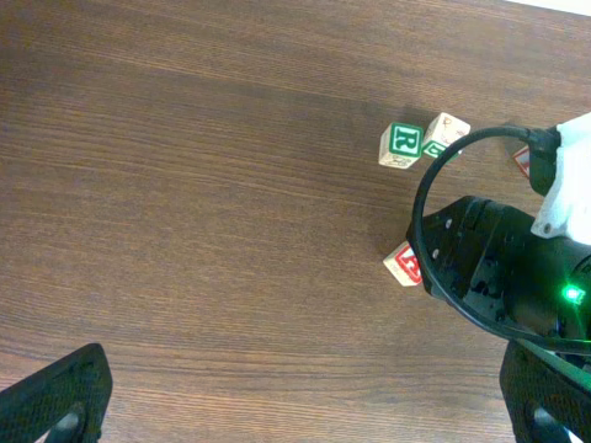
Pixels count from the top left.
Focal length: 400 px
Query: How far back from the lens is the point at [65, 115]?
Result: 14.4 inches
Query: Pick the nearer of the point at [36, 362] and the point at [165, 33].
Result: The point at [36, 362]
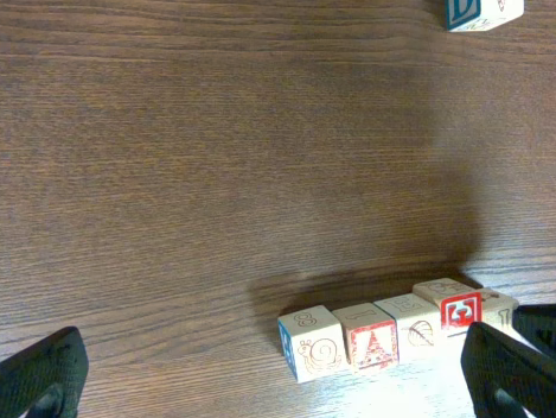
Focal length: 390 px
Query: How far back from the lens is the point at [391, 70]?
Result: 9.6 inches
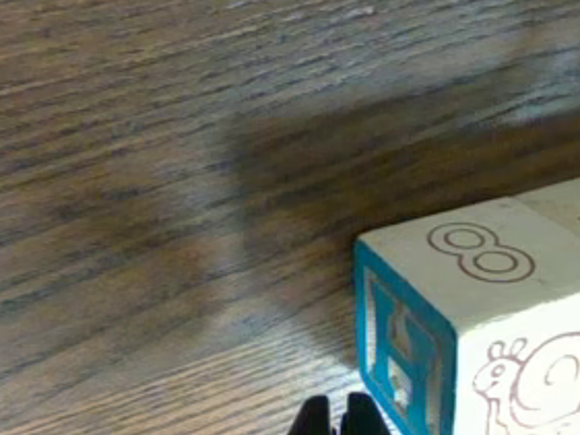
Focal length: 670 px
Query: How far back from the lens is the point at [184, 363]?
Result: 4.3 inches
